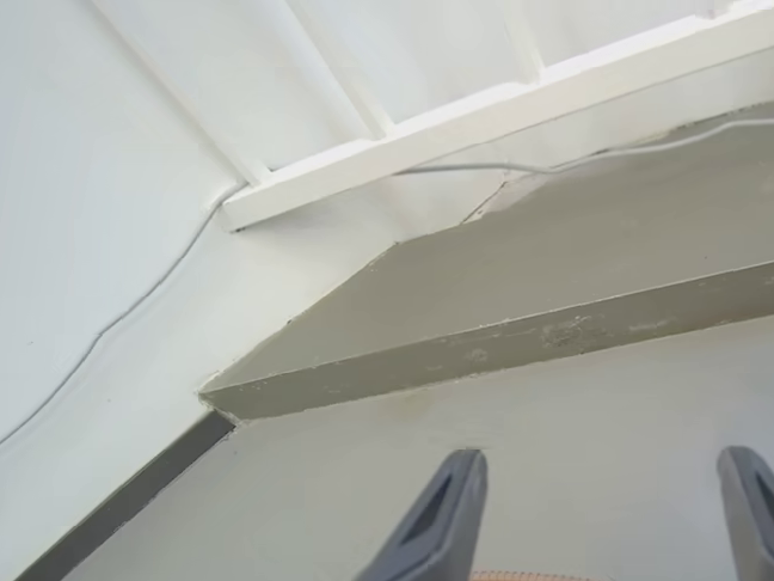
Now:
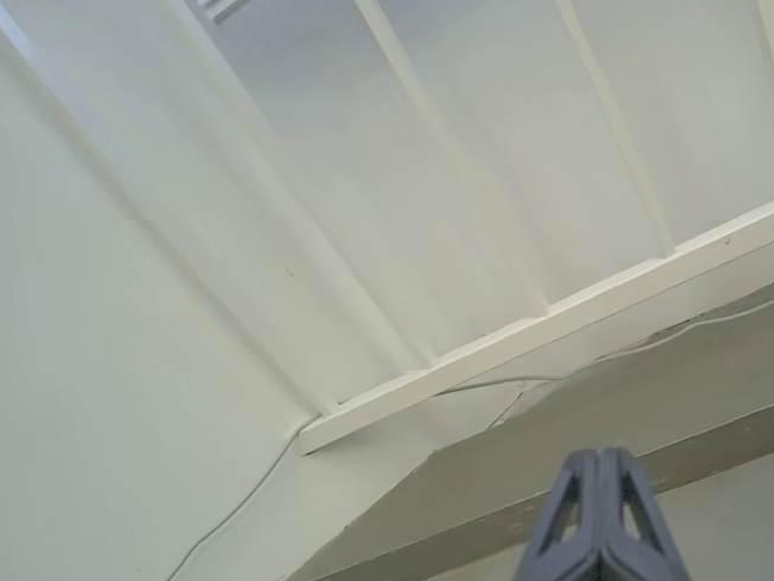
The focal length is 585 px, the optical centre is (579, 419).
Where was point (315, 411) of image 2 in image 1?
[241, 178]
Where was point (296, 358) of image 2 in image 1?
[213, 103]
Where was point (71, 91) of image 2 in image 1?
out of view
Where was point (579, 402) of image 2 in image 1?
[572, 207]
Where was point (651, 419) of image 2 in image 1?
[655, 244]
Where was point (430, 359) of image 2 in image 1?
[385, 126]
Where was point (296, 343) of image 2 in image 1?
[213, 82]
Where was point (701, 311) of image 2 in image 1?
[741, 105]
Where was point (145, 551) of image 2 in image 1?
[45, 332]
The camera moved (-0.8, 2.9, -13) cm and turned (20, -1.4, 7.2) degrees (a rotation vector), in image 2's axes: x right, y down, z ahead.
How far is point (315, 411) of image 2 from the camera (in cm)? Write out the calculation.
Same point in image 1: (241, 178)
Lens distortion: small
Without the rotation = (241, 178) rotated by (-20, 1.4, -7.2) degrees = (267, 435)
Disparity in x = 267 - 315 = -48 px
Pixels from centre = 267 - 579 = -312 px
Depth = (focal length * move right - pixels from centre * move ahead) / disparity = (585 * (-0.8) - (-312) * (-13)) / (-48) = (-468 - 4056) / (-48) = -4524 / (-48) = 94.2 cm
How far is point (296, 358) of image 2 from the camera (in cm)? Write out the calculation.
Same point in image 1: (213, 103)
Lens distortion: too large to triangulate
Estimated depth: about 88.6 cm
